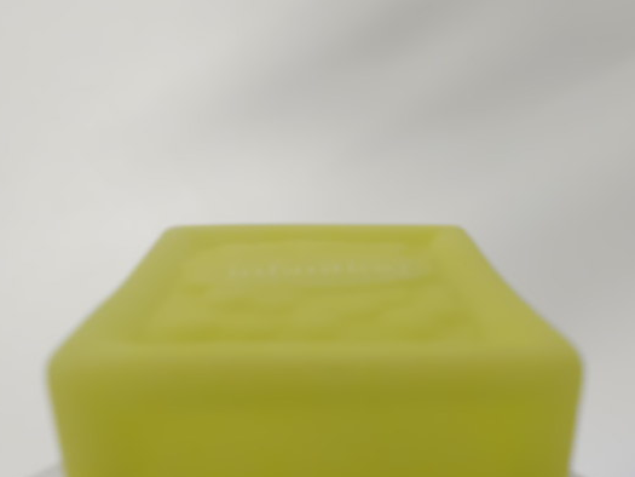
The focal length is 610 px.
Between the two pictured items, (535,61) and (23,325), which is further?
(23,325)

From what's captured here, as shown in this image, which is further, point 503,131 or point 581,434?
point 581,434

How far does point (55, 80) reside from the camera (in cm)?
34.9

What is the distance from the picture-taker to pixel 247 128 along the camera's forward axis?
0.354 meters

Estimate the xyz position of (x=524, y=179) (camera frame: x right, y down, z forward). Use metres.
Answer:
(0.120, -0.034, 0.359)

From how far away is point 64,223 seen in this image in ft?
1.212

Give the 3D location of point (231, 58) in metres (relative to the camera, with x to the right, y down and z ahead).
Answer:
(-0.048, -0.099, 0.345)

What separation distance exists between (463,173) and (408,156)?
0.112 feet

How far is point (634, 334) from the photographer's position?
1.248 feet

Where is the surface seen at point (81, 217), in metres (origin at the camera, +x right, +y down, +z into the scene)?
(-0.141, -0.012, 0.368)

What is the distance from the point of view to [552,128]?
13.82 inches

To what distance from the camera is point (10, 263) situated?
1.232 ft

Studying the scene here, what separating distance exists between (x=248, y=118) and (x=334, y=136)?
5.0 centimetres

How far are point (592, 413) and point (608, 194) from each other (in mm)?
144

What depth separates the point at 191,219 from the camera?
366mm

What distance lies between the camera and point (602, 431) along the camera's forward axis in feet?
1.306

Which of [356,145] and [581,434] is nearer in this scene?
[356,145]

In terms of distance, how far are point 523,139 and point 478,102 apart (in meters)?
0.034

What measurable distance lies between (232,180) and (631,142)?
0.753 ft

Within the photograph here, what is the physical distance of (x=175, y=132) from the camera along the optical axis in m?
0.355

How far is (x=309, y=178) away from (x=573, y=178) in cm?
15.4
